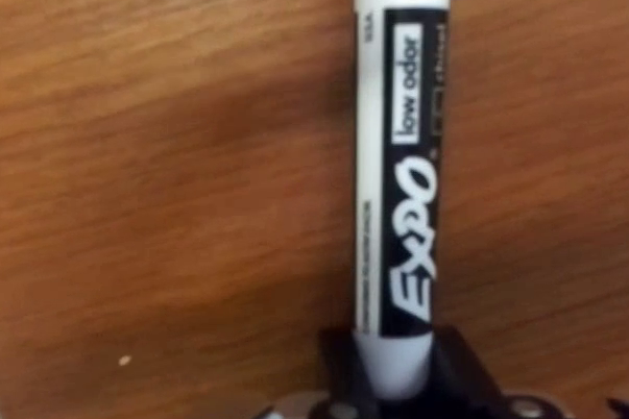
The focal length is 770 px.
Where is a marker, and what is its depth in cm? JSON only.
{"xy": [398, 205], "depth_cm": 14.7}
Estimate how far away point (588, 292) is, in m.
0.171
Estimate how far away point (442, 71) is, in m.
0.145
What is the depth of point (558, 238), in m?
0.169
